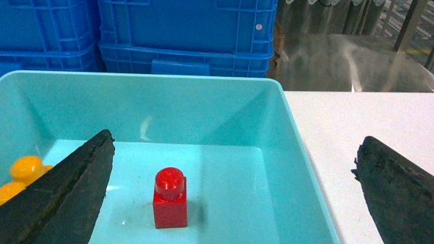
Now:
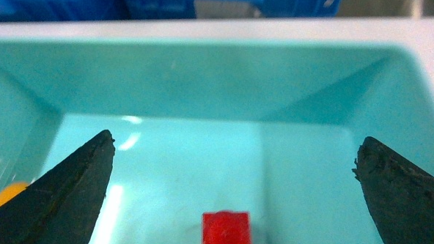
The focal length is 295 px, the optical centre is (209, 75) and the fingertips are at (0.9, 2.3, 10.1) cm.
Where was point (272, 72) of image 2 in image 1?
[205, 99]
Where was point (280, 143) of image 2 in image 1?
[213, 155]
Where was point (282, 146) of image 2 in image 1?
[215, 157]
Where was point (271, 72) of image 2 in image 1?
[205, 99]
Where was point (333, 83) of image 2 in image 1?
[242, 108]
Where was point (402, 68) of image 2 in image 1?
[276, 94]
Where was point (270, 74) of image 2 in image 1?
[204, 101]
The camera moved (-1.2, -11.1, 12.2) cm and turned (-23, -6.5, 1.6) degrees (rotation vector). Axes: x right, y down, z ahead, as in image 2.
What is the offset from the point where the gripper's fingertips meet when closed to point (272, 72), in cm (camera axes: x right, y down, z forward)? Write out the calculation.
Match in image 1: (205, 99)
Lens distortion: small
Corrected for the turn = (205, 99) rotated by (23, 6.5, -1.6) degrees = (239, -24)
Disparity in y = -24 − 72 = -96 px
Pixels from centre = -24 − 75 = -99 px
Depth = (focal length × move down − pixels from centre × move ahead) / disparity = (295 × (-11.1) − (-99) × 12.2) / (-96) = (-3274.5 − (-1207.8)) / (-96) = -2066.7 / (-96) = 21.5 cm
Right of the camera = (x − centre x) × depth / focal length = (272 − 209) × 21.5 / 295 = 4.6 cm
Down from the camera = (y − centre y) × depth / focal length = (72 − 75) × 21.5 / 295 = -0.2 cm
Offset = (right, down, depth) − fingertips = (4.6, -0.2, 21.5) − (0.9, 2.3, 10.1) = (3.7, -2.5, 11.4) cm
Between the fingers? no
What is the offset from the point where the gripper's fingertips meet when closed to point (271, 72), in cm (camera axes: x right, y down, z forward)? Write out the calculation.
Match in image 1: (205, 99)
Lens distortion: small
Corrected for the turn = (205, 99) rotated by (23, 6.5, -1.6) degrees = (239, -24)
Disparity in y = -24 − 72 = -96 px
Pixels from centre = -24 − 75 = -99 px
Depth = (focal length × move down − pixels from centre × move ahead) / disparity = (295 × (-11.1) − (-99) × 12.2) / (-96) = (-3274.5 − (-1207.8)) / (-96) = -2066.7 / (-96) = 21.5 cm
Right of the camera = (x − centre x) × depth / focal length = (271 − 209) × 21.5 / 295 = 4.5 cm
Down from the camera = (y − centre y) × depth / focal length = (72 − 75) × 21.5 / 295 = -0.2 cm
Offset = (right, down, depth) − fingertips = (4.5, -0.2, 21.5) − (0.9, 2.3, 10.1) = (3.6, -2.5, 11.4) cm
Between the fingers? no
